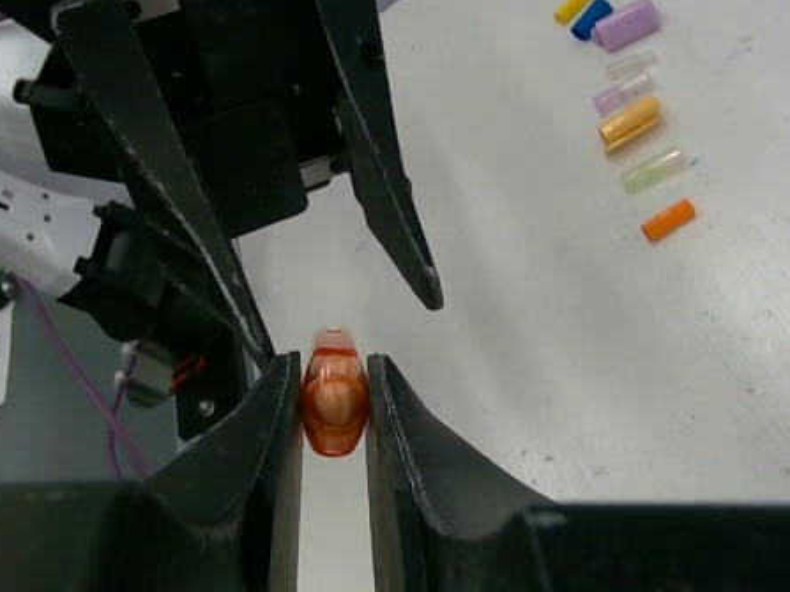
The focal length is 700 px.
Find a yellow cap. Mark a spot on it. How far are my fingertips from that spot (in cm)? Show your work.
Where the fingertips would meet: pixel (334, 333), depth ≈ 14.9 cm
Yellow cap: pixel (638, 115), depth ≈ 45.2 cm
Ahead = object depth - fingertip depth = 45.2 - 14.9 = 30.3 cm
Right of the fingertips ≈ 19.6 cm
Down from the fingertips ≈ -10.5 cm
Distance = √(ahead² + right² + down²) = √(30.3² + 19.6² + (-10.5)²) = 37.6 cm
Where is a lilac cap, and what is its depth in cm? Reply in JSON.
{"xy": [631, 22], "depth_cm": 49.6}
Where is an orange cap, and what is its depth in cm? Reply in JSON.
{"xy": [333, 396], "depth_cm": 12.4}
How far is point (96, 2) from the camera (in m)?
0.197
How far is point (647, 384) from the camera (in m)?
0.385
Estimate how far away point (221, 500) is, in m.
0.070
